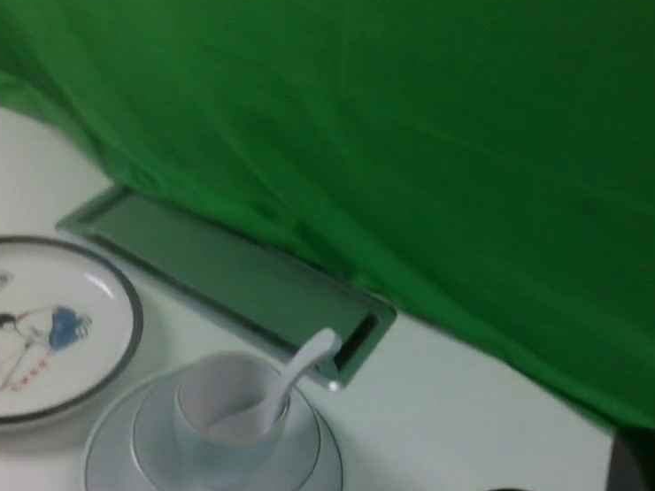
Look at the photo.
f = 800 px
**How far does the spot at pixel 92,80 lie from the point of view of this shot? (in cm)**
71.0 centimetres

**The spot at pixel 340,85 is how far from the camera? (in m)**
0.584 metres

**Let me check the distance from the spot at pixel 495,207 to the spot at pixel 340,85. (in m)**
0.142 metres

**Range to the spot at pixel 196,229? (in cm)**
67.6 centimetres

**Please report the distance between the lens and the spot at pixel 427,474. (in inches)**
22.2 inches

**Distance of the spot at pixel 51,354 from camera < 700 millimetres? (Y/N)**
Y

